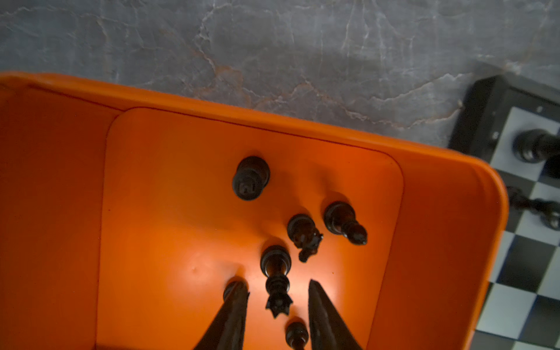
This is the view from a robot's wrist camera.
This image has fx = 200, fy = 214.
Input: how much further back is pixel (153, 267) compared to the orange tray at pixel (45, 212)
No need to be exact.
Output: I'd say 39 millimeters.
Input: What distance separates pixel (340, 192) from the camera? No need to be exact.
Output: Roughly 123 millimeters from the viewpoint.
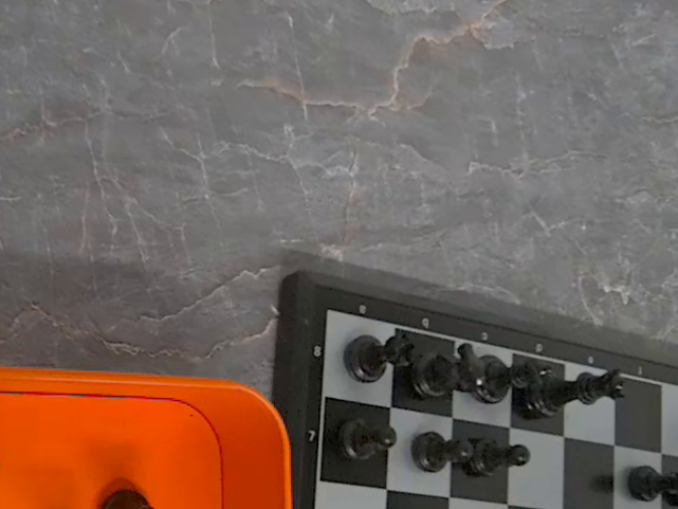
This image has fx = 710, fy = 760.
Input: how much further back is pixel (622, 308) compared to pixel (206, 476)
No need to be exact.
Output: I'd say 155 millimeters.
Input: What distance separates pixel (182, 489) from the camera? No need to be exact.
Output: Roughly 253 millimeters from the viewpoint.
